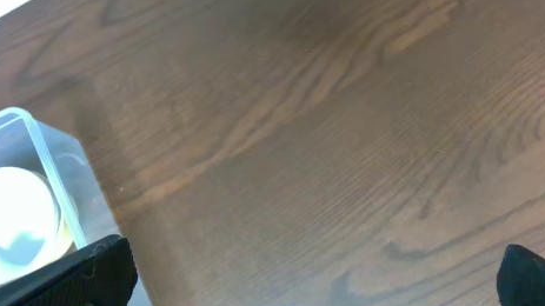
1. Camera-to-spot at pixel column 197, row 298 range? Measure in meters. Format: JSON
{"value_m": 0.442}
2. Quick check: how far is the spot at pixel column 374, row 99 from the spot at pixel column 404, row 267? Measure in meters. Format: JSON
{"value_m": 0.194}
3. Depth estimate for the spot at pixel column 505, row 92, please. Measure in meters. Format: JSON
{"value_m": 0.423}
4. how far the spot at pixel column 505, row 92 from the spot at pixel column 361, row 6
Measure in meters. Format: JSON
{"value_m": 0.205}
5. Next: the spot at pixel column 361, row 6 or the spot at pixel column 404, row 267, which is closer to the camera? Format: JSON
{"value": "spot at pixel column 404, row 267"}
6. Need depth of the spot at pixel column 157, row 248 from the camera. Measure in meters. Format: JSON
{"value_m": 0.459}
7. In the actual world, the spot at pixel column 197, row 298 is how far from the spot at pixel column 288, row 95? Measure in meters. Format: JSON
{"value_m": 0.254}
